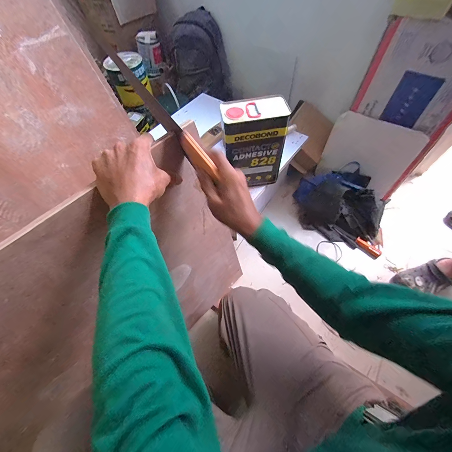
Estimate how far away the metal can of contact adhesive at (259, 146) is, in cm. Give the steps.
Endpoints: (257, 97), (257, 186)
Real size ≈ 25.4 cm
Size in the image = 186 − 97 = 89 px
Focal length ≈ 230 px
Distance from the camera = focal length × real size / size in the image = 230 × 25.4 / 89 = 65.6 cm
